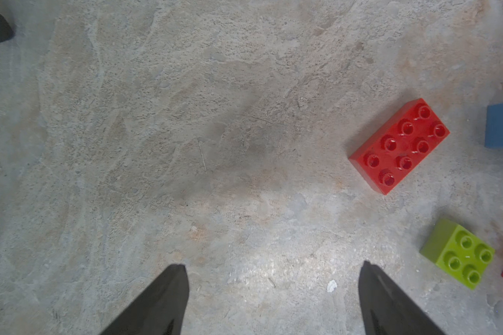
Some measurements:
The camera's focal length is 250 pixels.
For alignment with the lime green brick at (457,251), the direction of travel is right.
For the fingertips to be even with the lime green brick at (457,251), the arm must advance 56 mm.
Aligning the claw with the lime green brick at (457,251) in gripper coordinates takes 128 mm to the right and 58 mm down.
